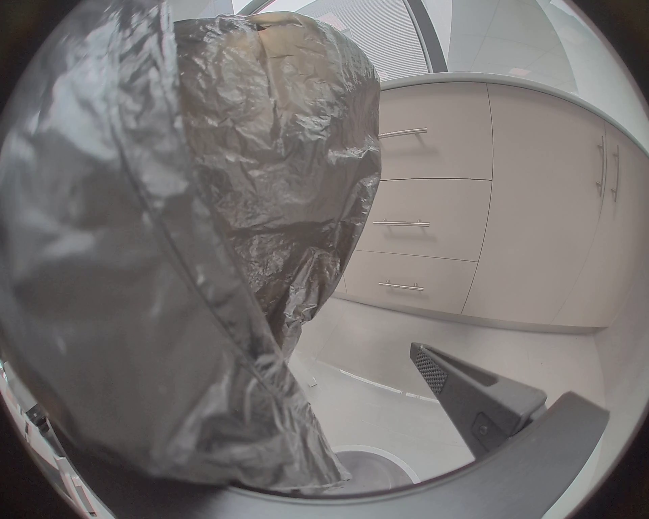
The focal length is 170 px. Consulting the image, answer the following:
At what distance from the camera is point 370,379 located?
509 mm

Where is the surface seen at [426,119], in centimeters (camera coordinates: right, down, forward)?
(22.5, -31.0, 28.9)

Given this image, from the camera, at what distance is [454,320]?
23.15 inches

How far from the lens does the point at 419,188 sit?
386 mm

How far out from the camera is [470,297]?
452mm

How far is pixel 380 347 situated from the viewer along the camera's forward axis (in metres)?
0.61

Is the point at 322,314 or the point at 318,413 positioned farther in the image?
the point at 322,314

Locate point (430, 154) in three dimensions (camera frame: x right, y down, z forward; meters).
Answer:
(0.244, -0.242, 0.330)

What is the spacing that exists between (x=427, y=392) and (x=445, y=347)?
0.609ft

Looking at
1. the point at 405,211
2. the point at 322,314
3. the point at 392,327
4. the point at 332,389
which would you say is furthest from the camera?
the point at 322,314

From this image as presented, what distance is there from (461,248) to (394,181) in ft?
0.84

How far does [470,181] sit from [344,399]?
0.70m

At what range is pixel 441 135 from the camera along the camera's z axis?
0.957 feet

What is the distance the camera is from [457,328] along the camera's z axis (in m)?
0.56

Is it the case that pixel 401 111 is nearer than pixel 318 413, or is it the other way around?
pixel 401 111

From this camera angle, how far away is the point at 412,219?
0.44 meters

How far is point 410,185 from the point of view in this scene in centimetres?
39.3

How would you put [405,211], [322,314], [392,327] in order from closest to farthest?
[405,211], [392,327], [322,314]

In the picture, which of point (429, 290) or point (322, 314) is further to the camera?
point (322, 314)

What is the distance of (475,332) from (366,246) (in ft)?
1.83

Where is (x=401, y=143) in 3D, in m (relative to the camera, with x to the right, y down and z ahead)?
(0.182, -0.276, 0.348)

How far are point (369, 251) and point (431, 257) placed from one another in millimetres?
196
